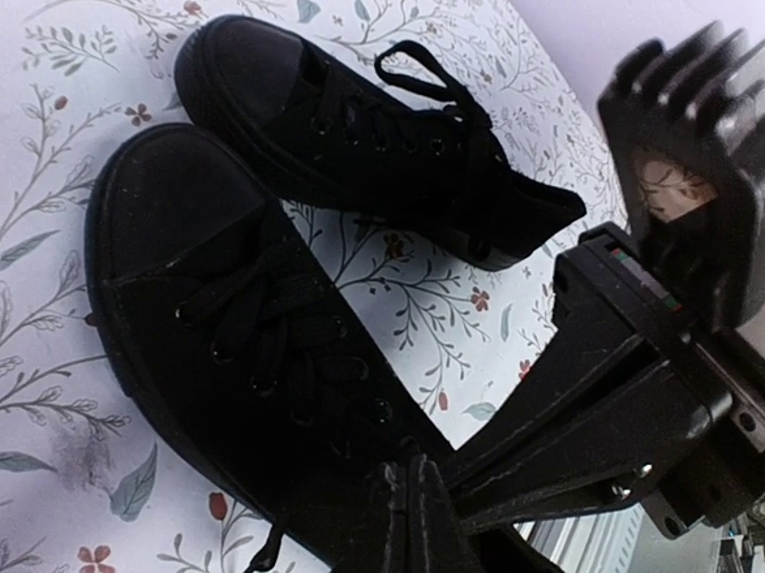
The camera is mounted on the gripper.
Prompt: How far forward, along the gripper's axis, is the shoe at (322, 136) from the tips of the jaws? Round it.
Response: 0.13 meters

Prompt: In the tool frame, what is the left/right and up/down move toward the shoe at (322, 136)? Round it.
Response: 0.04 meters to the left; 0.05 meters up

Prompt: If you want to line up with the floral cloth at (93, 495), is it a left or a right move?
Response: left

